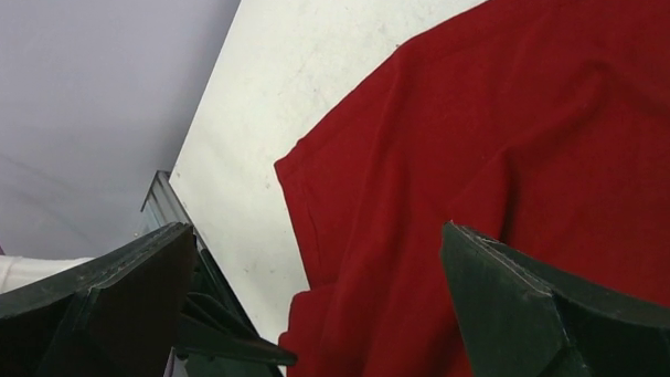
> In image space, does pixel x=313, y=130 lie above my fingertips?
Yes.
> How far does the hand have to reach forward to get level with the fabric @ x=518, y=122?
Close to 5 in.
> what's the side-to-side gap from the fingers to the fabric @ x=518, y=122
Roughly 6 in right for the fabric @ x=518, y=122.
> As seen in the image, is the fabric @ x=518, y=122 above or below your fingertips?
In the image, the fabric @ x=518, y=122 is above the fingertips.
